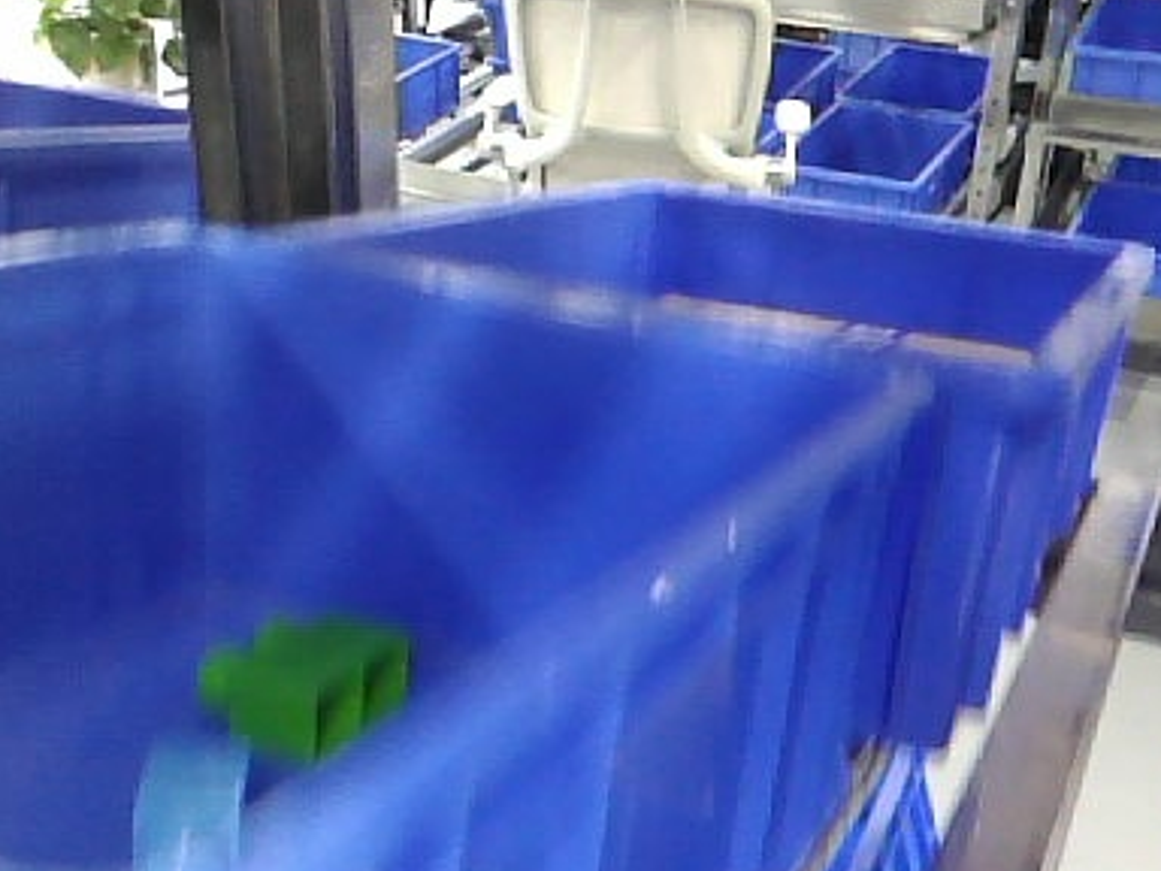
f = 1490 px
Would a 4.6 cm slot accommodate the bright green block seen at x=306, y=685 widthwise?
No
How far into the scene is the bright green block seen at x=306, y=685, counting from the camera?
53.8 cm
